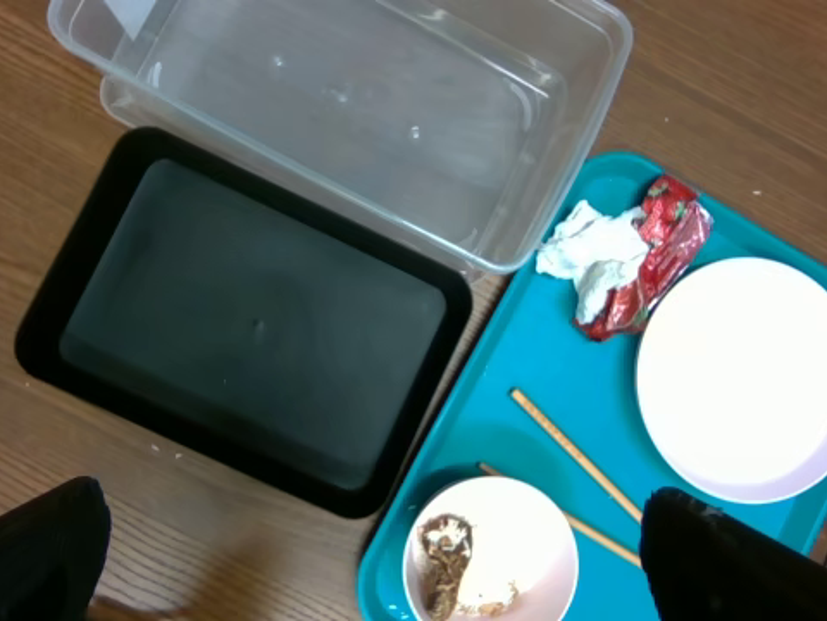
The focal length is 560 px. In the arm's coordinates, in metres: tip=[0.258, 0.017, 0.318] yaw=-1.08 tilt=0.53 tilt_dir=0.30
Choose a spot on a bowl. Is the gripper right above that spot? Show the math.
Bowl: pixel (522, 537)
Where the gripper would land: (328, 387)
Offset right in the image ≈ 0.140 m
Offset up in the image ≈ -0.105 m
Image right, in the arm's axes = (cos(yaw), sin(yaw)) = (cos(-1.08), sin(-1.08)) = (0.471, -0.882)
Image up, in the arm's axes = (-sin(yaw), cos(yaw)) = (0.882, 0.471)
Move = offset right × image right + offset up × image up = 0.140 × (0.471, -0.882) + (-0.105) × (0.882, 0.471) = (-0.027, -0.173) m
Goal = tip + move = (0.258, 0.017) + (-0.027, -0.173) = (0.231, -0.156) m
Length of the move = √((-0.027)² + (-0.173)²) = 0.175 m
Lined up (within 0.02 m)? 0.175 ≥ 0.02, so no
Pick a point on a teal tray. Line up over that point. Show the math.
Teal tray: pixel (534, 354)
Where the gripper would land: (328, 387)
Offset right in the image ≈ 0.159 m
Offset up in the image ≈ 0.026 m
Image right, in the arm's axes = (cos(yaw), sin(yaw)) = (cos(-1.08), sin(-1.08)) = (0.471, -0.882)
Image up, in the arm's axes = (-sin(yaw), cos(yaw)) = (0.882, 0.471)
Move = offset right × image right + offset up × image up = 0.159 × (0.471, -0.882) + 0.026 × (0.882, 0.471) = (0.098, -0.128) m
Goal = tip + move = (0.258, 0.017) + (0.098, -0.128) = (0.356, -0.111) m
Length of the move = √(0.098² + (-0.128)²) = 0.161 m
Lined up before moving (within 0.02 m)? 0.161 ≥ 0.02, so no
